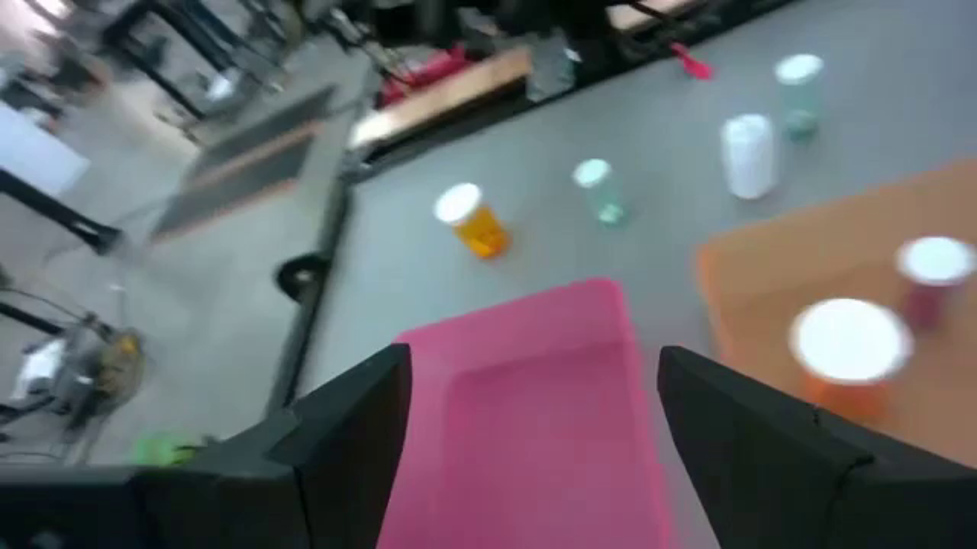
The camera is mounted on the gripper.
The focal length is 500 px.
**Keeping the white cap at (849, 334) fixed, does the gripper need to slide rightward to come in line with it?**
Yes

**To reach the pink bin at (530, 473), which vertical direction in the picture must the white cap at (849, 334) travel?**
down

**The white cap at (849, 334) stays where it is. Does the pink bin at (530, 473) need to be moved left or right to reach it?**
right

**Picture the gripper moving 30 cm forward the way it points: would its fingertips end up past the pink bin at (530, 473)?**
Yes

